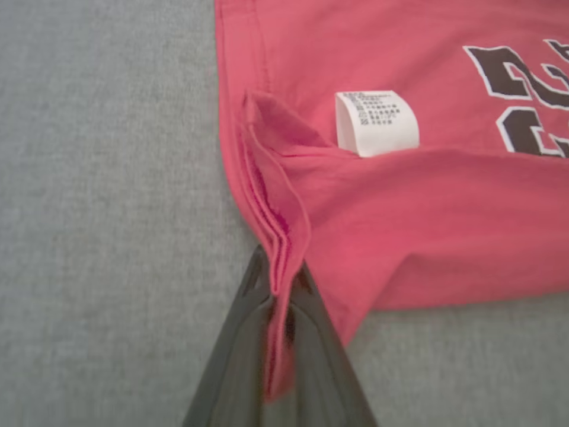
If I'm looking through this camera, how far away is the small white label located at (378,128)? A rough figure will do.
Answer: 111 mm.
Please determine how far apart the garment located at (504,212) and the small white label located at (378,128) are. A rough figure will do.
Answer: 69 mm.
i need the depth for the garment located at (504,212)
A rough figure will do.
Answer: 123 mm.
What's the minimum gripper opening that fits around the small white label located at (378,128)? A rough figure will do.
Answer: 32 mm.
